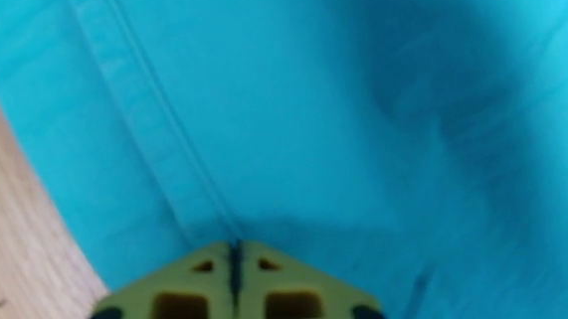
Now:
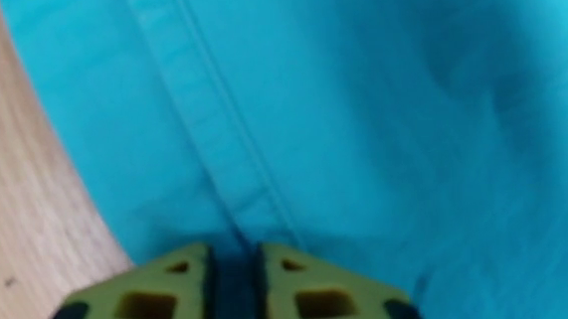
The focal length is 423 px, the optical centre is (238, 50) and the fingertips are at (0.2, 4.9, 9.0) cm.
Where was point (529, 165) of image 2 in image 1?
[484, 181]
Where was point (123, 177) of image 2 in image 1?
[95, 209]
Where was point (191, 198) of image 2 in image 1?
[154, 226]
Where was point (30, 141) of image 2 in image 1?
[12, 178]
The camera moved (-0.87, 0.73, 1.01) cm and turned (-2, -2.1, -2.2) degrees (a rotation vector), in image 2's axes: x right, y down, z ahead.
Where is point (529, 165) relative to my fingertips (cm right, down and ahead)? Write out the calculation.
Match in image 1: (484, 181)
Lens distortion: too large to triangulate
Depth ≈ 9.7 cm
Right of the camera ≈ 8.6 cm
Down from the camera ≈ 3.4 cm
From the fingertips = (right, down, depth) - fingertips = (8.6, 3.4, 9.7) - (0.2, 4.9, 9.0) = (8.4, -1.5, 0.7) cm
Between the fingers? no
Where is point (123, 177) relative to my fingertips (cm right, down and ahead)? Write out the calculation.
Match in image 1: (95, 209)
Lens distortion: too large to triangulate
Depth ≈ 9.5 cm
Right of the camera ≈ -2.8 cm
Down from the camera ≈ 3.1 cm
From the fingertips = (right, down, depth) - fingertips = (-2.8, 3.1, 9.5) - (0.2, 4.9, 9.0) = (-3.0, -1.8, 0.5) cm
Between the fingers? maybe
